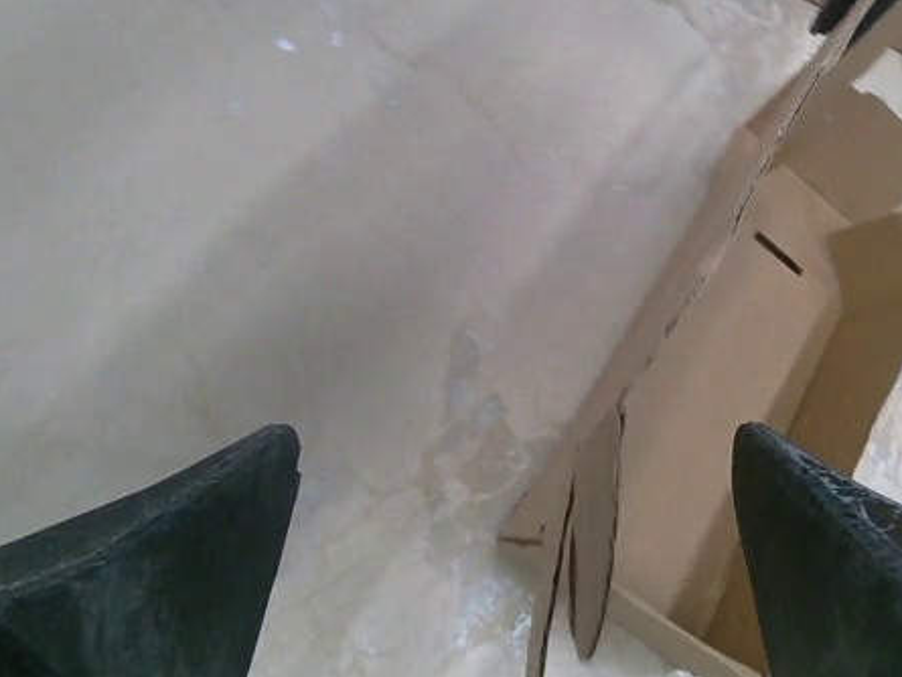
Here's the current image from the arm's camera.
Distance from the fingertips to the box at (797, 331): 26cm.
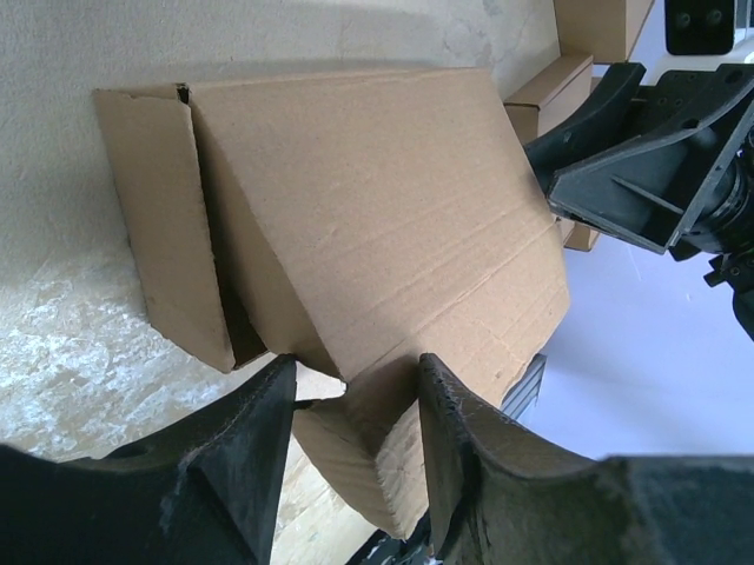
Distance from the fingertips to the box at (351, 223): 4cm.
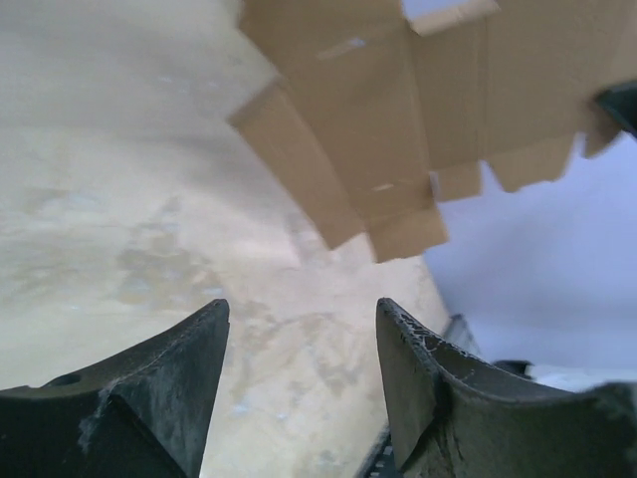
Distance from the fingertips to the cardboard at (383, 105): 21cm.
